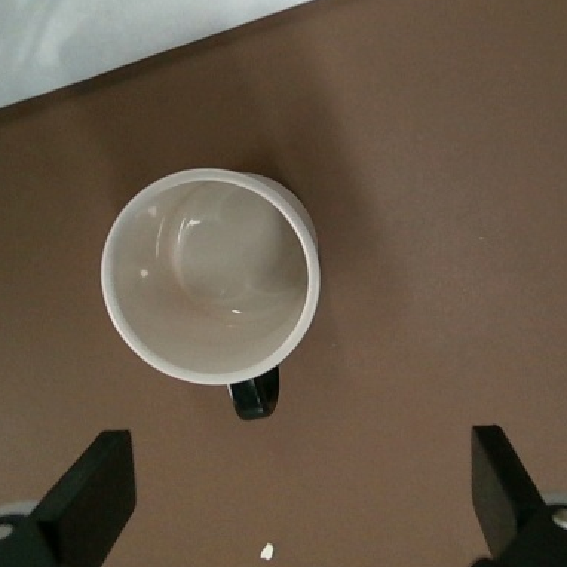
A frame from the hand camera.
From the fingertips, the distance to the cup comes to 7.2 inches.
